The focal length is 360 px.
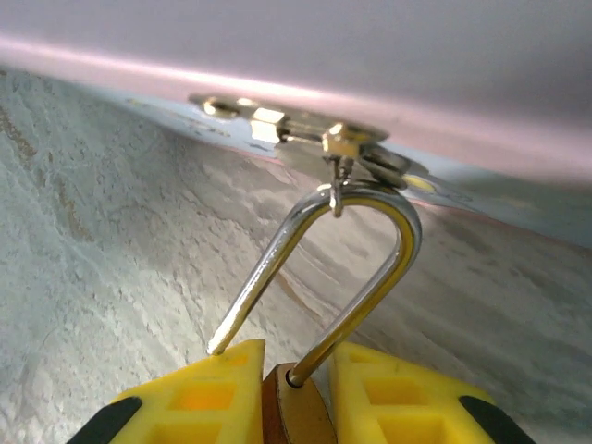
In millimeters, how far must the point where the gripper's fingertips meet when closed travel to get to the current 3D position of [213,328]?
35

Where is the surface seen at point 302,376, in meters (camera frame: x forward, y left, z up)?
(0.084, -0.001, -0.036)

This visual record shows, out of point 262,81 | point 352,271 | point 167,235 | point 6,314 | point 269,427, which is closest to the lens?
point 262,81

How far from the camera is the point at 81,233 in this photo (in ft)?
0.464

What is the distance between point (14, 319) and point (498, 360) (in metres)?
0.182

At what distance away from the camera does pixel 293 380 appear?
0.283 feet

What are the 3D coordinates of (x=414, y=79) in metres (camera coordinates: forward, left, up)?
(0.035, -0.012, 0.014)

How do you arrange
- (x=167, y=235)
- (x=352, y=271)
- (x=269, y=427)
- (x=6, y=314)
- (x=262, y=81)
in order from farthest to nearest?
(x=6, y=314) > (x=167, y=235) > (x=352, y=271) > (x=269, y=427) > (x=262, y=81)

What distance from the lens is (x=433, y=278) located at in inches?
3.58

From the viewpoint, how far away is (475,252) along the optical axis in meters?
0.088

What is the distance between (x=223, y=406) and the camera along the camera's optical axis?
71mm

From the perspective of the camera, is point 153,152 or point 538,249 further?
point 153,152

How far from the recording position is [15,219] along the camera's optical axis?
15.9 centimetres

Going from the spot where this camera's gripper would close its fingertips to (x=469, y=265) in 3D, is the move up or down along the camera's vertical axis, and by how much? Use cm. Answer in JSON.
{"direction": "up", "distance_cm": 2.5}

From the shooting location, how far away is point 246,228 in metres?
0.113

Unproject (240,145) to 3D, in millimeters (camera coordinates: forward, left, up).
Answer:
(105, 16, 22)

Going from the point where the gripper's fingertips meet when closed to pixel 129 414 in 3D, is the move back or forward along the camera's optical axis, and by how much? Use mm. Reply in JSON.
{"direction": "back", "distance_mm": 34}

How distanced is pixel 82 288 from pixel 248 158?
8.5cm

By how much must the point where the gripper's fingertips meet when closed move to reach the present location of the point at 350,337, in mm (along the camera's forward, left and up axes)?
(4, -13, 4)

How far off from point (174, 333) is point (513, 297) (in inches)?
3.96

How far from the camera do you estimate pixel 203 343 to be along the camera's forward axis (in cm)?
11.5

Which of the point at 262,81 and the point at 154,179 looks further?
the point at 154,179

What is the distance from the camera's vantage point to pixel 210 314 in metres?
0.115

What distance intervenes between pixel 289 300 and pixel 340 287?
16 mm

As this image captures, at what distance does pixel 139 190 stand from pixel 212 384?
85 millimetres

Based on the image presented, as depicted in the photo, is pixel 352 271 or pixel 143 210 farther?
pixel 143 210

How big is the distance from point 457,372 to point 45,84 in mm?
193
